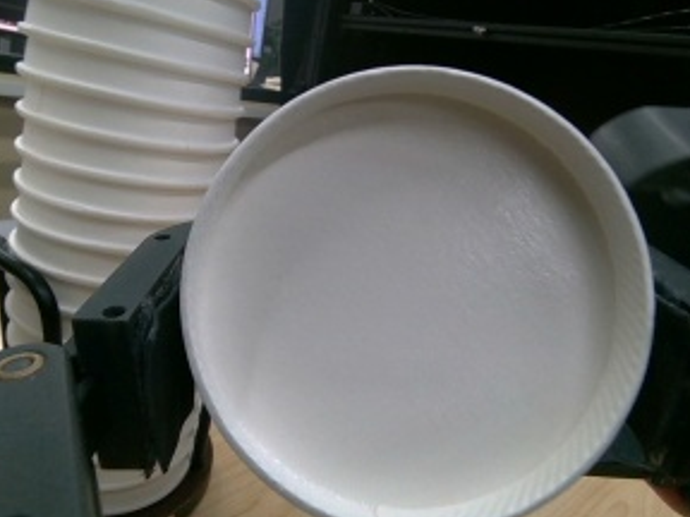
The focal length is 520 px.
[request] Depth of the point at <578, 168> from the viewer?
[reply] roughly 8.2 centimetres
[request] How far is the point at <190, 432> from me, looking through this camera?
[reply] roughly 25.6 centimetres
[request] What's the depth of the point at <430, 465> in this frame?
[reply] roughly 8.1 centimetres
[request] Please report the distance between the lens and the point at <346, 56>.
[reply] roughly 154.1 centimetres
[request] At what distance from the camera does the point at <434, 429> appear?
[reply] roughly 8.2 centimetres
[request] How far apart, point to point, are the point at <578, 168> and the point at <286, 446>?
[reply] roughly 6.3 centimetres
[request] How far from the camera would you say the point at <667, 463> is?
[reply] roughly 8.0 centimetres
